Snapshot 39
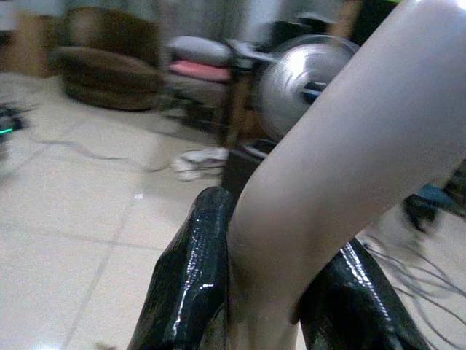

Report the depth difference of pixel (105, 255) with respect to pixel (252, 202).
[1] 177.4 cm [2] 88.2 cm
2
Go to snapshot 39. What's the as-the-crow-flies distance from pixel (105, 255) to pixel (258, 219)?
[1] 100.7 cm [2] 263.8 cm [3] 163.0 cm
1
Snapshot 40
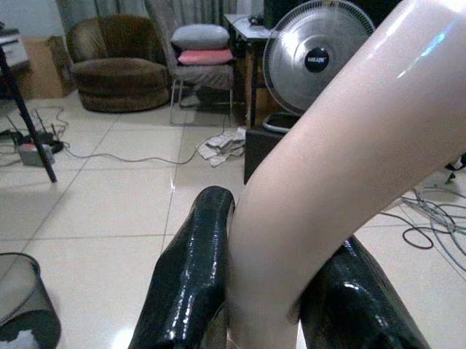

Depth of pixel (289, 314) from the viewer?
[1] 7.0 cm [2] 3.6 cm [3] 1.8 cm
1
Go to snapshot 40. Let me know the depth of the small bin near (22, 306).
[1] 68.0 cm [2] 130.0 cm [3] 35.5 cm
1
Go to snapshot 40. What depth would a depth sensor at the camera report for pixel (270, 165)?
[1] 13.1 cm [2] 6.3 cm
2
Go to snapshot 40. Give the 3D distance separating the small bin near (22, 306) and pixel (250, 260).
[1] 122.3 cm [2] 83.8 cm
2
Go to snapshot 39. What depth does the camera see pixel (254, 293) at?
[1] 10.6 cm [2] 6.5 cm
2
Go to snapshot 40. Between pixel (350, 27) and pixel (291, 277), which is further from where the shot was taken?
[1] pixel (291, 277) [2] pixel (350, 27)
2
